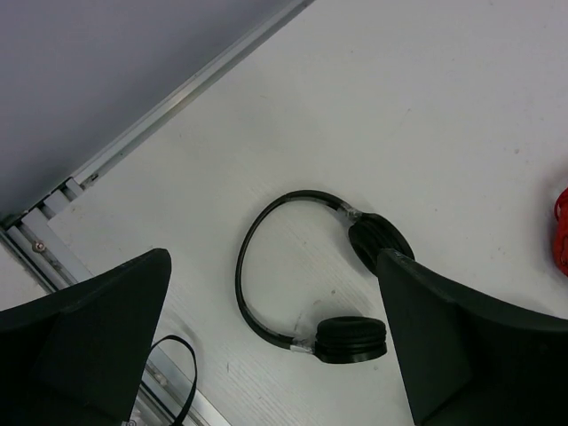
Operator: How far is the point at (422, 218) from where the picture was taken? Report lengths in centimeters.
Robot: 39.9
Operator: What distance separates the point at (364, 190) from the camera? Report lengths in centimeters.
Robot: 39.8
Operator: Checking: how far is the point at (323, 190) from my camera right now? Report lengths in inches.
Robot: 15.5
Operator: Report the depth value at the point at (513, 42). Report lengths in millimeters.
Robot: 443
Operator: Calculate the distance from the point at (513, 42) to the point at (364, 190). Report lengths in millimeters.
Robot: 287
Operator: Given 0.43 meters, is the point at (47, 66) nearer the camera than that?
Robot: yes
